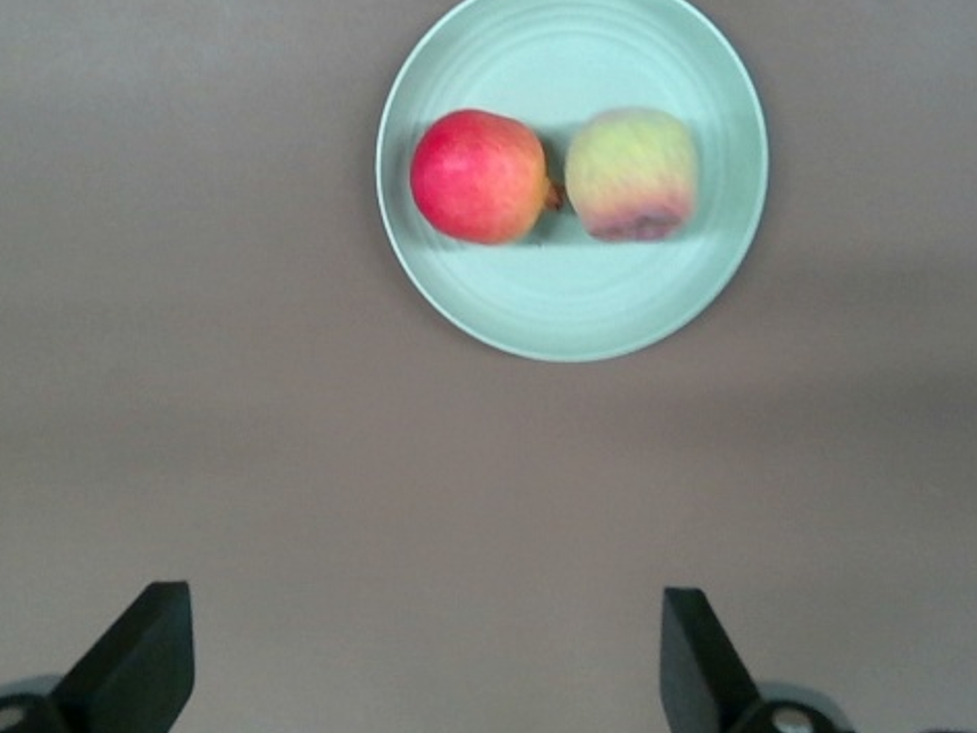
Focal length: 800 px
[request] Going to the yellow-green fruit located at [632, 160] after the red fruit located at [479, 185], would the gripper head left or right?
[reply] right
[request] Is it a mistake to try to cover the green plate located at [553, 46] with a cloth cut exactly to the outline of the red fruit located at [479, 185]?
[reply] yes
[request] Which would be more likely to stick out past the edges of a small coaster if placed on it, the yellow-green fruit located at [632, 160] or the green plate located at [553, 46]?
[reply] the green plate
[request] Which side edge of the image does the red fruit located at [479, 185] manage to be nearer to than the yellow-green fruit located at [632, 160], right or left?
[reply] left
